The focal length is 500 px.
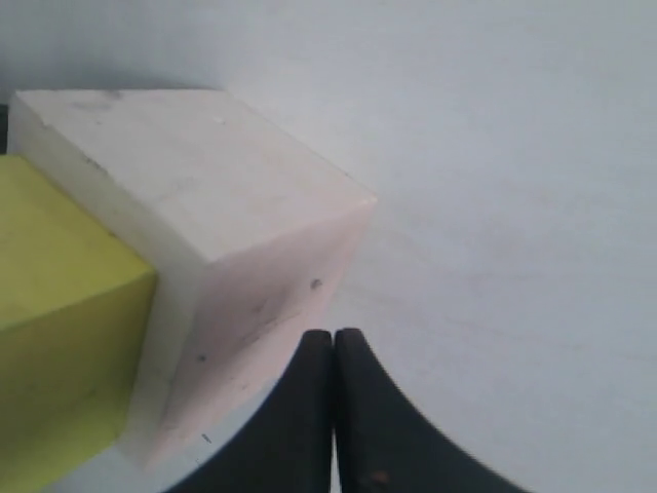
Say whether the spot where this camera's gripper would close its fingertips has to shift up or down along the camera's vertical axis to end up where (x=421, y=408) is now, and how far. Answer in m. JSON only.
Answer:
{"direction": "down", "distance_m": 0.032}

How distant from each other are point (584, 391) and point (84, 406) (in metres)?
0.14

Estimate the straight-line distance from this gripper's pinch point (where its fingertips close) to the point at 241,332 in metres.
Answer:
0.04

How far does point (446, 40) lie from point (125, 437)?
0.15m

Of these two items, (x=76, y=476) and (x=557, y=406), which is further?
(x=76, y=476)

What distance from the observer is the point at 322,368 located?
0.10 meters

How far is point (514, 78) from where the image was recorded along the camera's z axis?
0.462 ft

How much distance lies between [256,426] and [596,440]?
122mm

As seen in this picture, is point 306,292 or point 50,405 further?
point 306,292

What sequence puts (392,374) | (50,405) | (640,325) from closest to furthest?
(50,405) < (640,325) < (392,374)

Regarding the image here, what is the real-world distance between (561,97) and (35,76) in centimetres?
26.2

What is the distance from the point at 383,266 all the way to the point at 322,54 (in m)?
0.08

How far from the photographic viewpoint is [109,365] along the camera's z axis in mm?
126

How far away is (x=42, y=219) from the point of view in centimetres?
12.4

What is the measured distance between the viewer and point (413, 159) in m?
0.16

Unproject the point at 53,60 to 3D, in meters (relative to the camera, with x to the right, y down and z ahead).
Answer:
(-0.139, -0.085, 0.260)

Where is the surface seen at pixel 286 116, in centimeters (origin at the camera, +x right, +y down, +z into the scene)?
(-1.5, -4.1, 18.7)

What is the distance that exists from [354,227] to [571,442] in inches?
3.68

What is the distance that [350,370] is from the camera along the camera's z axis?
0.312 feet

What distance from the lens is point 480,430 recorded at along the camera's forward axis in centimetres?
17.3

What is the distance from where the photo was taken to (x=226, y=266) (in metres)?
0.12

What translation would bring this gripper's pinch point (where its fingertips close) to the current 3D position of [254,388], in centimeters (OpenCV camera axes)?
(-2.7, 2.3, 5.9)

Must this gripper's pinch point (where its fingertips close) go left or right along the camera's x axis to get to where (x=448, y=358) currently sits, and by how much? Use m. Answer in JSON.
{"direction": "right", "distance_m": 0.040}

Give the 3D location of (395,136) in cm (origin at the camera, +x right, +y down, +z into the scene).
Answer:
(2.2, -3.0, 16.4)

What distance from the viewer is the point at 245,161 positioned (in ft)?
0.52

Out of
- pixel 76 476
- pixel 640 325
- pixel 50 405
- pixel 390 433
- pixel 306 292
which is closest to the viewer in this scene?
pixel 390 433

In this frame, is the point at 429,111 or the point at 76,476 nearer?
the point at 429,111
